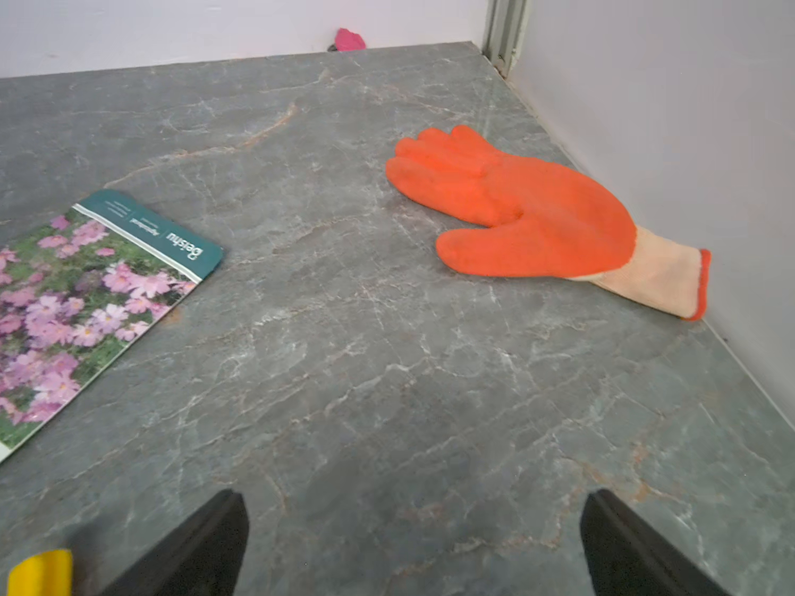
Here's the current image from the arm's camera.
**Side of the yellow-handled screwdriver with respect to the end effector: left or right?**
left

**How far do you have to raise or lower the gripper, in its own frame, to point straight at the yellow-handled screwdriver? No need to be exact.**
down by 50 millimeters

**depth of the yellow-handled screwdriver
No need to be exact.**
125 millimeters

